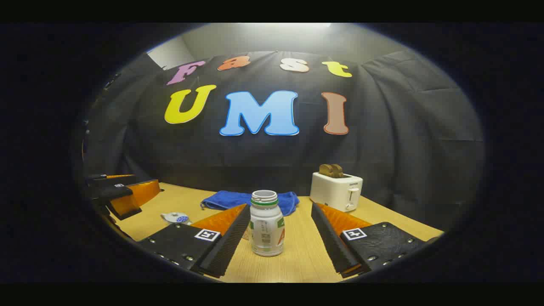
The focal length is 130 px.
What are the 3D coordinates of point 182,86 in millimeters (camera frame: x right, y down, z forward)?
(-573, -556, 487)

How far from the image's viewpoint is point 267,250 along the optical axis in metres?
0.18

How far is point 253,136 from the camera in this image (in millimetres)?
553

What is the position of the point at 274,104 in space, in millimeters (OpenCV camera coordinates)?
(9, -300, 525)

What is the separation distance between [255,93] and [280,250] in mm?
667

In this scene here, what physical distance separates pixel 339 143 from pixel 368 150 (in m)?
0.19

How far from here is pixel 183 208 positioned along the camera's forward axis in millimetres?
357

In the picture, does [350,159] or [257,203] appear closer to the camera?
[257,203]

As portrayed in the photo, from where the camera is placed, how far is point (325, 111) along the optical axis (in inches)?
20.83

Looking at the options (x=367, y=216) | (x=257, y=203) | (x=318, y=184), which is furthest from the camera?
(x=318, y=184)

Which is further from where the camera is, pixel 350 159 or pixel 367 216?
pixel 350 159

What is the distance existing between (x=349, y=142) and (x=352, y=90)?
0.38 metres

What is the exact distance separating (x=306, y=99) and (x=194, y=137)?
0.60 meters

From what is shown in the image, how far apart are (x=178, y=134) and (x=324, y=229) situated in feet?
2.58

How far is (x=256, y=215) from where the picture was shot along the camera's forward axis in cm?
17.7

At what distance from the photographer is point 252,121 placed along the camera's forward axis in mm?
540

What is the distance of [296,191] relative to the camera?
1.925 feet

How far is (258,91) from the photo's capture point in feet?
1.71

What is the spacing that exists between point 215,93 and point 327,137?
626mm

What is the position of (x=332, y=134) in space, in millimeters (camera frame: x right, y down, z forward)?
(282, -152, 545)

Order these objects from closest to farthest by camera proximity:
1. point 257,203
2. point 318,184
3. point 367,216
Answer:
point 257,203 → point 367,216 → point 318,184

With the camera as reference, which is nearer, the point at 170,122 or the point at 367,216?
the point at 367,216

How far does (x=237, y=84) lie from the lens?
1.707 feet
